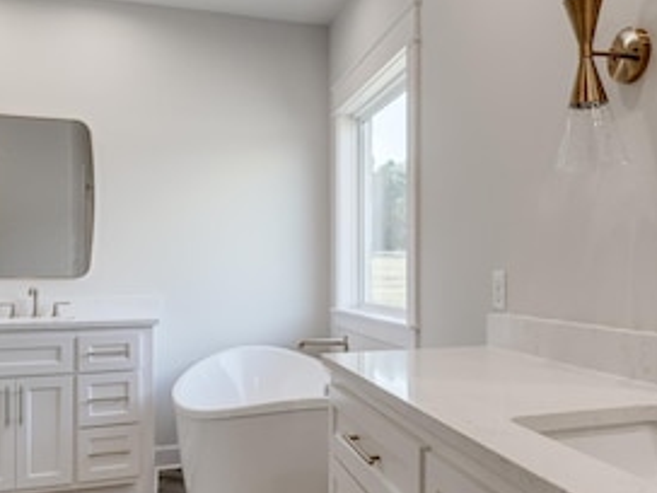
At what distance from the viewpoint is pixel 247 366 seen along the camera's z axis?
3.67m

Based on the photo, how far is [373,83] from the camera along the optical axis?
3211mm

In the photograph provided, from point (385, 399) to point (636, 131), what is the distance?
77cm

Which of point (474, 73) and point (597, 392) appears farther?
point (474, 73)

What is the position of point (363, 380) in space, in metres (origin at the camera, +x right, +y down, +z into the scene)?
(0.08, 0.28, 1.35)

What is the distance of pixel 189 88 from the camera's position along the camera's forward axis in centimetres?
395

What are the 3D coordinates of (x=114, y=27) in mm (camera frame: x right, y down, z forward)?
(-1161, -1211, 3872)

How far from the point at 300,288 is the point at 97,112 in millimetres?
1506

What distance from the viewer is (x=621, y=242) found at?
1.37 meters

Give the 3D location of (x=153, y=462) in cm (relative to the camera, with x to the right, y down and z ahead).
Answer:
(-85, 109, 334)

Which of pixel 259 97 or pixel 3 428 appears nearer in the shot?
pixel 3 428

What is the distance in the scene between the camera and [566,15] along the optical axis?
1.56 m

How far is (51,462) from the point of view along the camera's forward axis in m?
3.18

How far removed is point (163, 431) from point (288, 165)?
5.64 feet

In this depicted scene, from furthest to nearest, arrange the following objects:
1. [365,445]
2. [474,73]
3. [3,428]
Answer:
[3,428], [474,73], [365,445]

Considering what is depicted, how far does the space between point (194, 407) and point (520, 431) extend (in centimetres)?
203

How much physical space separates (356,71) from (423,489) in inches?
105

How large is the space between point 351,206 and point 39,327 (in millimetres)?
1735

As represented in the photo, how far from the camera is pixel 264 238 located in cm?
402

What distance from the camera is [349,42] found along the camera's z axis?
11.9ft

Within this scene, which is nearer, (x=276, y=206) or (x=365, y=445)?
(x=365, y=445)

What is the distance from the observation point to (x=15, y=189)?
12.2 feet

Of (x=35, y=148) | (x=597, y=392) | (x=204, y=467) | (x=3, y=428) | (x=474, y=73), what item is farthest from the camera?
(x=35, y=148)
